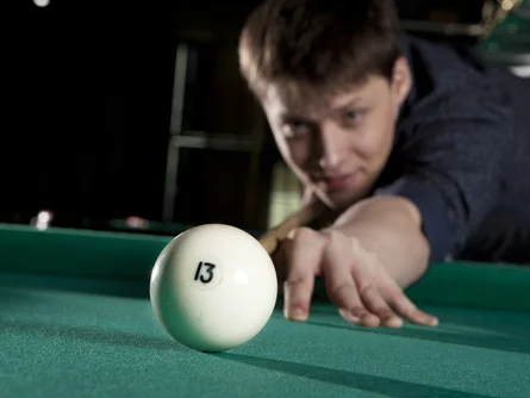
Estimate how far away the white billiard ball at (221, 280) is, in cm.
95.5
